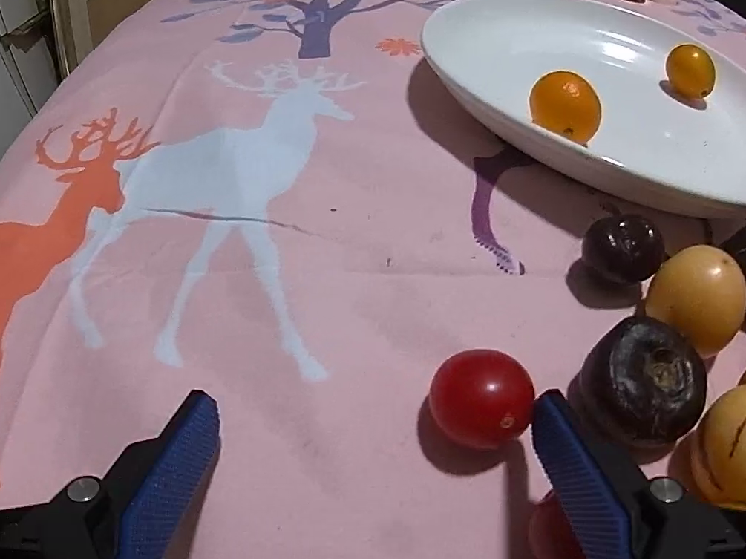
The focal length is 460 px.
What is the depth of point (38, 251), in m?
0.183
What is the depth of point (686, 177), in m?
0.194
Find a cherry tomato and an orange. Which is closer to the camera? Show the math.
Cherry tomato: pixel (481, 393), depth ~ 11.1 cm
Orange: pixel (563, 105), depth ~ 18.5 cm
Comparison: 11.1 < 18.5
Closer to the camera: cherry tomato
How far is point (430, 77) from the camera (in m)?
0.268
